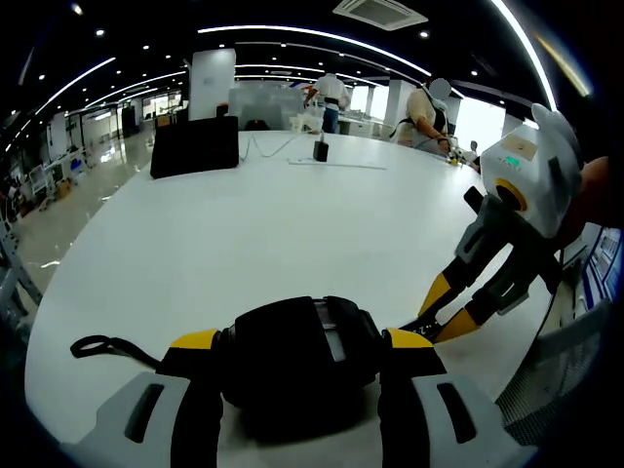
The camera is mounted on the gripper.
| case pixel | (293, 356) |
